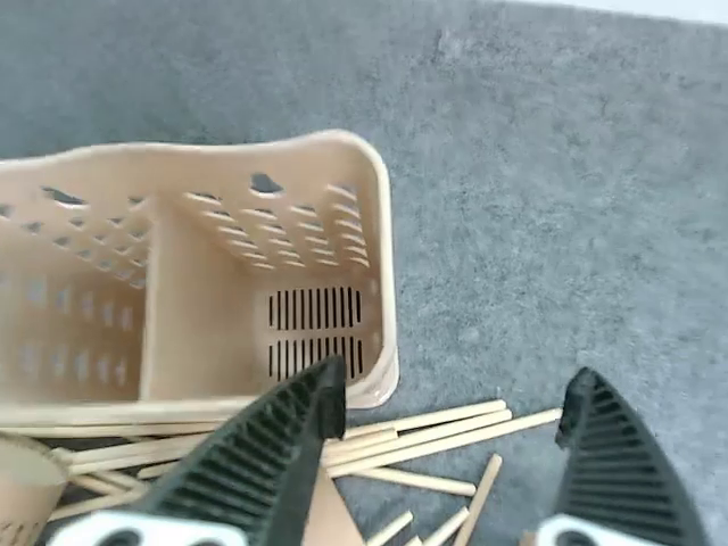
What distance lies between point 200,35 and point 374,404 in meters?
0.268

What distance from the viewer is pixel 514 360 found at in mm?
281

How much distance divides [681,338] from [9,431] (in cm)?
35.6

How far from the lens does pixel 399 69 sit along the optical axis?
13.02 inches

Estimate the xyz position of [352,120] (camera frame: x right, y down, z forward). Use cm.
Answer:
(-1.6, -9.7, 32.4)

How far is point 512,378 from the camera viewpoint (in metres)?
0.279

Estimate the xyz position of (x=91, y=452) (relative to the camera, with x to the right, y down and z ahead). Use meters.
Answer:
(-0.150, 0.094, 0.271)

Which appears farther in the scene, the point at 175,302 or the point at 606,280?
the point at 606,280

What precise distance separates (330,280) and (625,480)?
0.209m

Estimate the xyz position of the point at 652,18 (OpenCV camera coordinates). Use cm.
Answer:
(17.7, -16.4, 32.9)

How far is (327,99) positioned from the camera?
0.329m

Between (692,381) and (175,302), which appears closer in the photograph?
(175,302)

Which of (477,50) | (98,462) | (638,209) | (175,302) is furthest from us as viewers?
(477,50)

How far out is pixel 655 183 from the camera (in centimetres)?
30.2

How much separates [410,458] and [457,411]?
0.035m

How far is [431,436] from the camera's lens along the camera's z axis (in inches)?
10.58

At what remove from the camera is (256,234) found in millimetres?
218

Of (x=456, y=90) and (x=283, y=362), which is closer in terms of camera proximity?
(x=283, y=362)

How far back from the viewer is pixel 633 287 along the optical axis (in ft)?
0.942

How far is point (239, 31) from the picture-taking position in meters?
0.346

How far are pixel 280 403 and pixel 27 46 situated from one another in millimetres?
379

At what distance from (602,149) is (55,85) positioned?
14.00 inches

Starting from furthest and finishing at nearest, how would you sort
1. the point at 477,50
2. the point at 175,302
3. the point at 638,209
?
the point at 477,50 > the point at 638,209 > the point at 175,302
